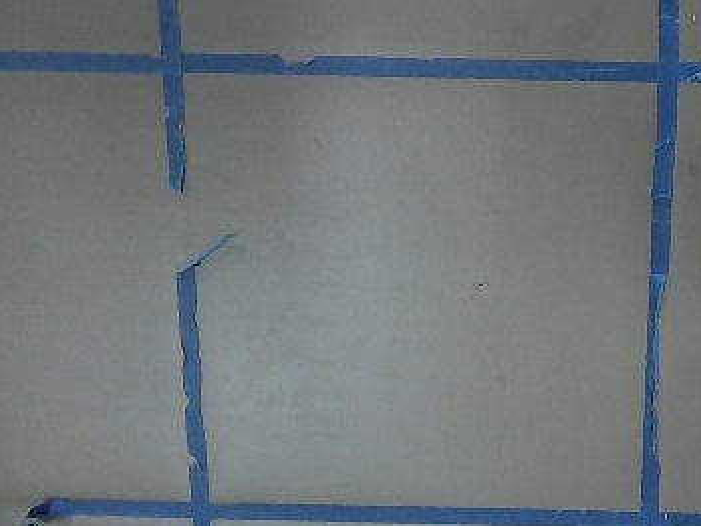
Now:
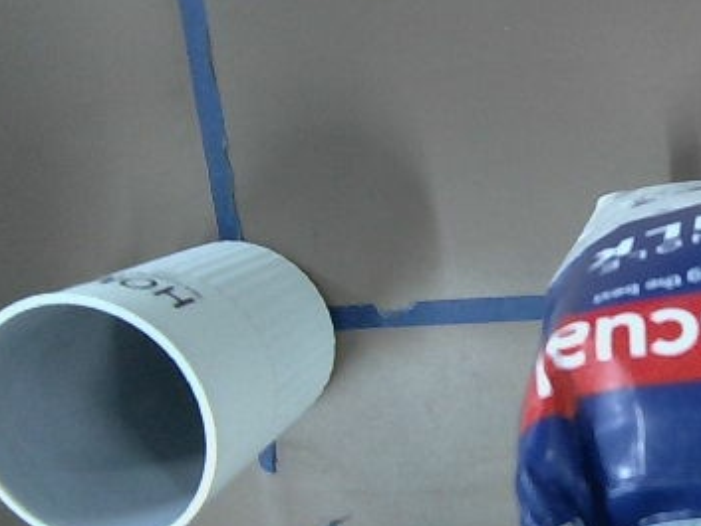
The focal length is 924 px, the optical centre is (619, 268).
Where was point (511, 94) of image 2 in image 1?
out of view
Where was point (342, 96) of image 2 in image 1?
out of view
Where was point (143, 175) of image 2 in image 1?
out of view
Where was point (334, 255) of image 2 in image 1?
[251, 10]
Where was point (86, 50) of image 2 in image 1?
out of view
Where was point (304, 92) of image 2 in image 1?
out of view
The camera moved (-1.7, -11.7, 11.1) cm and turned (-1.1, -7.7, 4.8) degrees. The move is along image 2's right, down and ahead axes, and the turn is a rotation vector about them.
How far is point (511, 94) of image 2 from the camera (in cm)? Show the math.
Match in image 1: out of view, so can't triangulate
Depth ≈ 33.6 cm
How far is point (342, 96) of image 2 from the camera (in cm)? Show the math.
Match in image 1: out of view, so can't triangulate
Depth ≈ 34.3 cm
